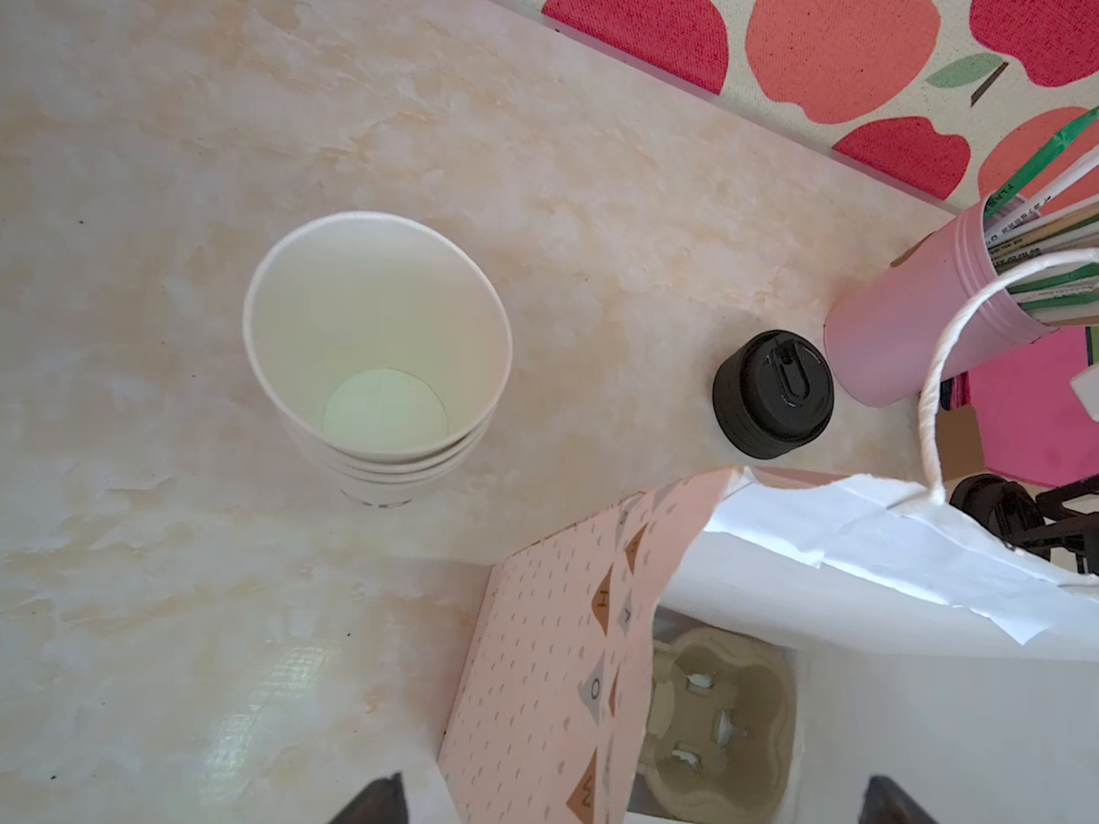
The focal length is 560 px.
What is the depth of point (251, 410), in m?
0.32
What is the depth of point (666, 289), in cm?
45.7
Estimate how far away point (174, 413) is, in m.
0.30
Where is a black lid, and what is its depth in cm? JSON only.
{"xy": [773, 377], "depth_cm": 40.6}
